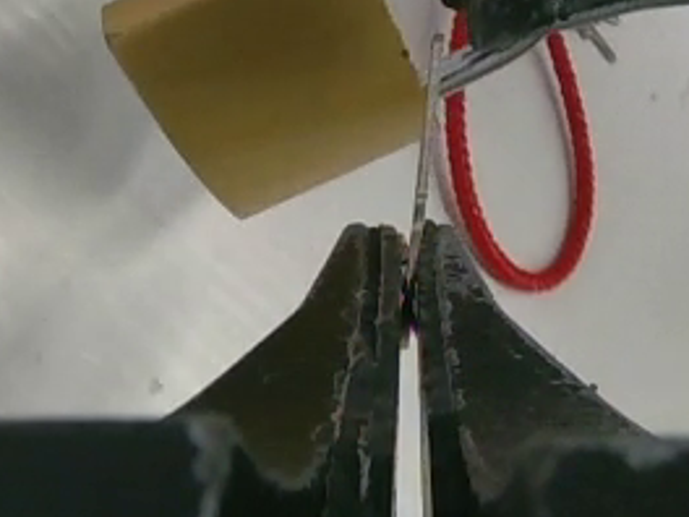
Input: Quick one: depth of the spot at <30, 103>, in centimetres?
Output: around 18.6 cm
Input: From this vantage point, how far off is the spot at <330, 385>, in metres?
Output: around 0.089 m
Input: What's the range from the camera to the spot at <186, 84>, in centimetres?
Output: around 14.9 cm
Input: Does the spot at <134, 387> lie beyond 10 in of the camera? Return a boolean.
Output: false
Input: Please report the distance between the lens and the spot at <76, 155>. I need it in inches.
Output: around 7.5 in
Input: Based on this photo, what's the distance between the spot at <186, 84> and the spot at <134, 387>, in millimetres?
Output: around 68 mm
